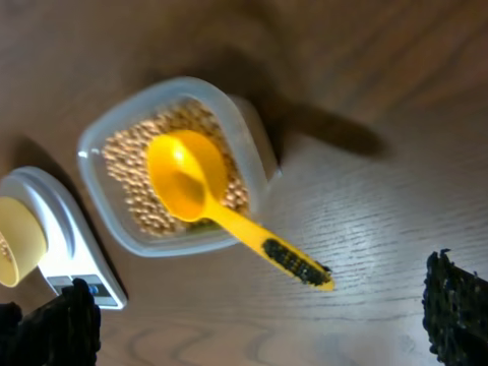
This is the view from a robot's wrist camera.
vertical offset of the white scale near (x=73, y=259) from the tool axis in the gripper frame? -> down 206mm
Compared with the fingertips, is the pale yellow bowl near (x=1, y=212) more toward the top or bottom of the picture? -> top
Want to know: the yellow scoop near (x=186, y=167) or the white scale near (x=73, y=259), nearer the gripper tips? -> the yellow scoop
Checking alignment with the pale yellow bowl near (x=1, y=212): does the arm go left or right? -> left
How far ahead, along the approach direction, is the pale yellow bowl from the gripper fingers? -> 261mm
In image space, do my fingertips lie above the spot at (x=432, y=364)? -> yes
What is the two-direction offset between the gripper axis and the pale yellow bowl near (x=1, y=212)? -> left 292mm; down 123mm
